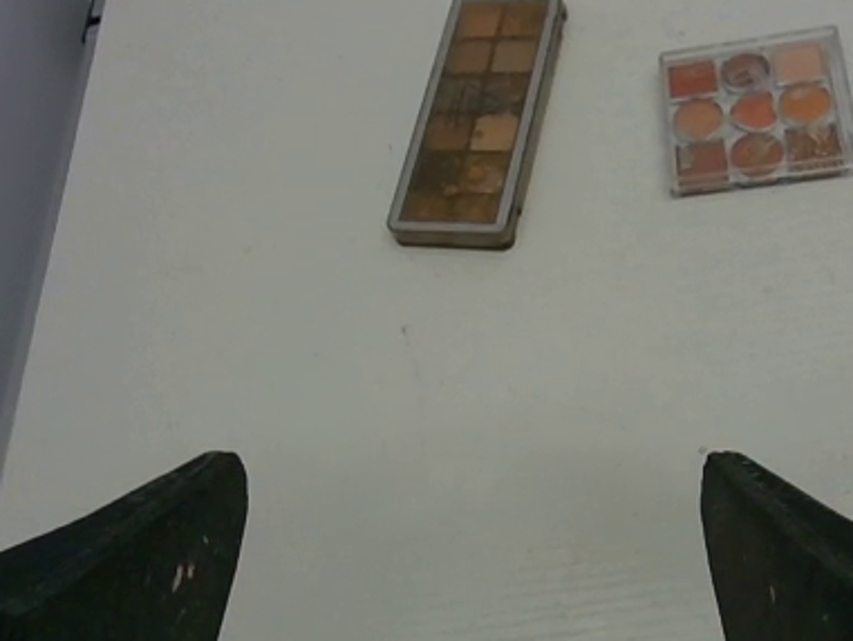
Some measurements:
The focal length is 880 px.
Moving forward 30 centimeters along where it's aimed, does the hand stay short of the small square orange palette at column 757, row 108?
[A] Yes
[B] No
B
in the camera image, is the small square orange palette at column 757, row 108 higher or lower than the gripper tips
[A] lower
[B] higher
B
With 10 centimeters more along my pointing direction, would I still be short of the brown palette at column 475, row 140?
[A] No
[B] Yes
B
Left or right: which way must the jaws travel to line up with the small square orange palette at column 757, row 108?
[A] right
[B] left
A
